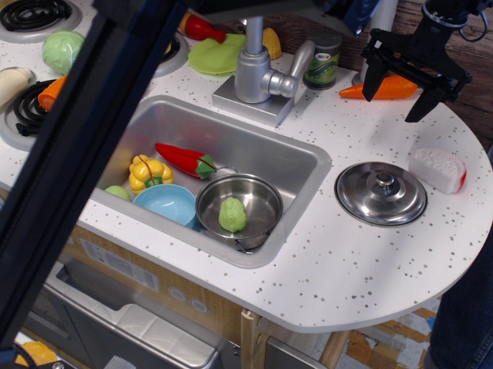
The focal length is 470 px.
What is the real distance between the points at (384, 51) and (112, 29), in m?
0.354
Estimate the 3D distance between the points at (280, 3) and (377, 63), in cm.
33.0
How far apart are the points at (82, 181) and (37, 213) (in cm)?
1.9
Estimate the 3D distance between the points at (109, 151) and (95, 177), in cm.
1.1
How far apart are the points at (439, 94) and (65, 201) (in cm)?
37.7
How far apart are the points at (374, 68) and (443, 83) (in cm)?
6.5
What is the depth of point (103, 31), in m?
0.153
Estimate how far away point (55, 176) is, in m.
0.158
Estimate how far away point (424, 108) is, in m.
0.457
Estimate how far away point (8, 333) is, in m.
0.180
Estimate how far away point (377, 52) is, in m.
0.450
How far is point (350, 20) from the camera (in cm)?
16.8
